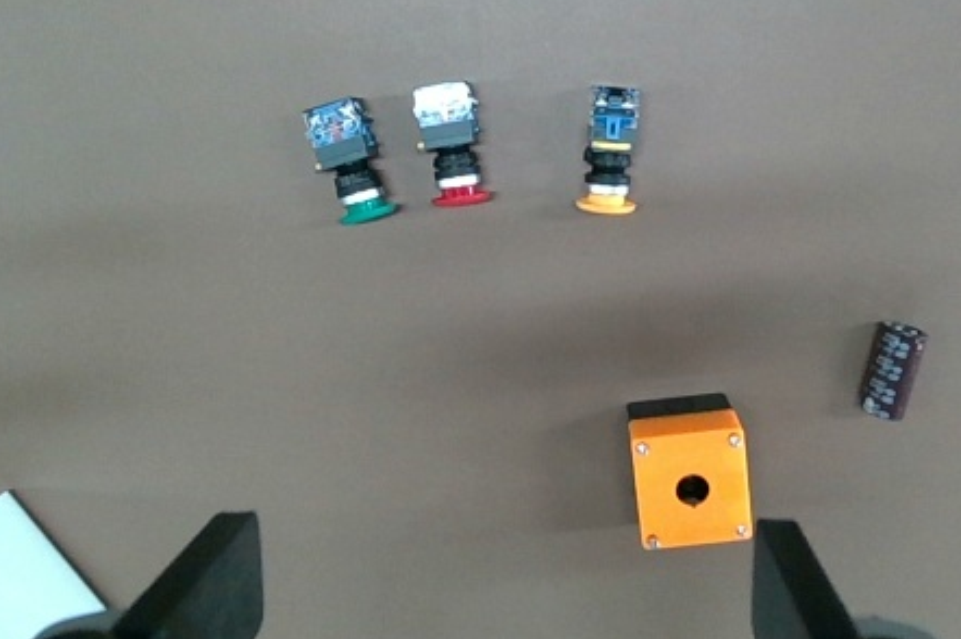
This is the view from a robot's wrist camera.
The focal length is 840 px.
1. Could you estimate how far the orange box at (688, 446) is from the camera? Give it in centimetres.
53.6 cm
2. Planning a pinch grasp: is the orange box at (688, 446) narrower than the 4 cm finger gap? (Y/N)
N
